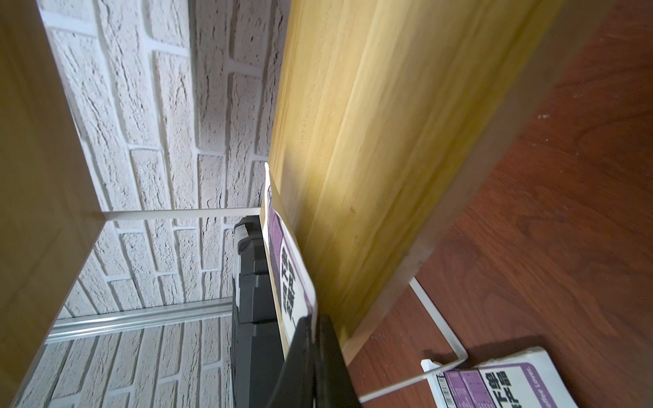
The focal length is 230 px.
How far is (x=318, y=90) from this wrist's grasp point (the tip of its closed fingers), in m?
0.11

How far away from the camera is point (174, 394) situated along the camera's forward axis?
1.741 ft

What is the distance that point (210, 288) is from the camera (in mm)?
636

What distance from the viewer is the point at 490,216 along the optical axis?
19.4cm

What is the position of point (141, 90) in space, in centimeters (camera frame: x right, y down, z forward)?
(-22.9, -13.4, 30.0)

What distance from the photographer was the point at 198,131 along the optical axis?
35.5 centimetres

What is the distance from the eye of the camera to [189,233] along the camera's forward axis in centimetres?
48.4

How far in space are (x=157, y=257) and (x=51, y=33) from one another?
1.287 feet

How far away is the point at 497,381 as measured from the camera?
0.18m

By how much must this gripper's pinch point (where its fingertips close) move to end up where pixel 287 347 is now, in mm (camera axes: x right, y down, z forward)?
(-16, 25, 30)

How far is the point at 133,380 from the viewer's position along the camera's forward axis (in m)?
0.53

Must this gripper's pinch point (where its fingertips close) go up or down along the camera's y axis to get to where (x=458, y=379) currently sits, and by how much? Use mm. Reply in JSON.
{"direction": "down", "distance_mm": 99}

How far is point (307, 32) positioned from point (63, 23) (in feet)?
0.97

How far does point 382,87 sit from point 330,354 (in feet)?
0.27

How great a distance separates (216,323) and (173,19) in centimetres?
67.2

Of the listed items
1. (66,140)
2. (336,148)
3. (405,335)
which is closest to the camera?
(336,148)

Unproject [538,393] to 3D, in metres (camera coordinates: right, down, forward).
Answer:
(0.152, 0.123, 0.156)

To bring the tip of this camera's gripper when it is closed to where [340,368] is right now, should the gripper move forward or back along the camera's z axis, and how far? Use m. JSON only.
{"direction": "back", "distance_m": 0.029}

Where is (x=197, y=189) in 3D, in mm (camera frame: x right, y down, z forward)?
(-218, -19, 420)

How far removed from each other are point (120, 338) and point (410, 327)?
0.70m

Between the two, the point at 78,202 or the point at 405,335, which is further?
the point at 405,335

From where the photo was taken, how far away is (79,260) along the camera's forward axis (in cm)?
19.4

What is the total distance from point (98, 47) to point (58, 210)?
20.5 centimetres

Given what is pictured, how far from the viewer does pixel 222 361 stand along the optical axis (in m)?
0.60

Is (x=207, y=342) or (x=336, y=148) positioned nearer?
(x=336, y=148)

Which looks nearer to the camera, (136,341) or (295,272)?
(295,272)

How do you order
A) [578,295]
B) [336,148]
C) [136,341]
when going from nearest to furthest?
[336,148] → [578,295] → [136,341]
